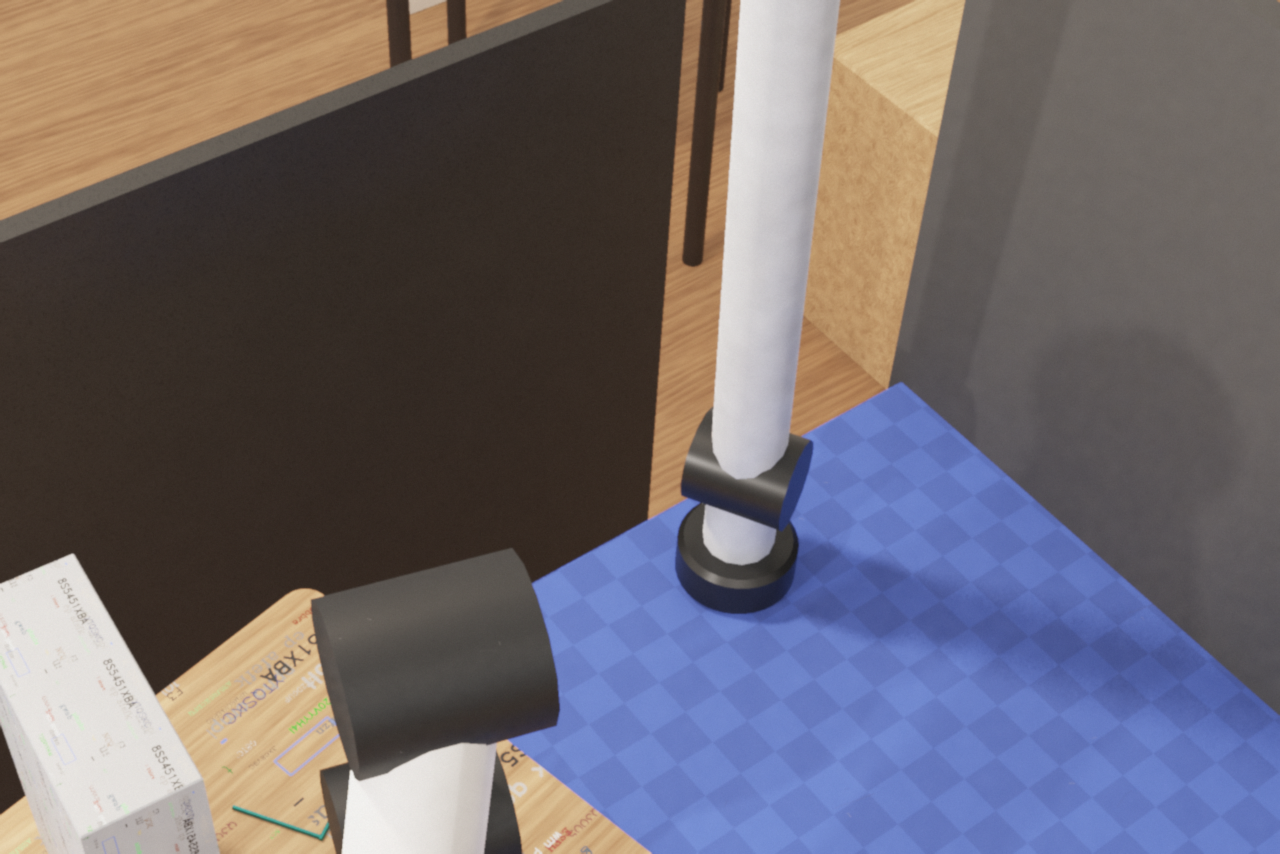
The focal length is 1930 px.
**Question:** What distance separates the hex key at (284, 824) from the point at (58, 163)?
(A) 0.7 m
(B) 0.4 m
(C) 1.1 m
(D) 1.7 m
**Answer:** (D)

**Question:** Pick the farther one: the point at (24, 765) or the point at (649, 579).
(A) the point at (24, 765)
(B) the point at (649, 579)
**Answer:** (B)

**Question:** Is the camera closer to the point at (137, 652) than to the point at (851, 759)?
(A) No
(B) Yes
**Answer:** (A)

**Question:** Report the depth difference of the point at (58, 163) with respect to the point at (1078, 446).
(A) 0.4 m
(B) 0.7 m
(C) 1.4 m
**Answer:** (C)

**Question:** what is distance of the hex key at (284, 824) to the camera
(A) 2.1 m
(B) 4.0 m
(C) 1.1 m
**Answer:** (C)

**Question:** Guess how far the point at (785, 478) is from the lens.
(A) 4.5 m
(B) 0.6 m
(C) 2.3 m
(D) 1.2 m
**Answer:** (D)

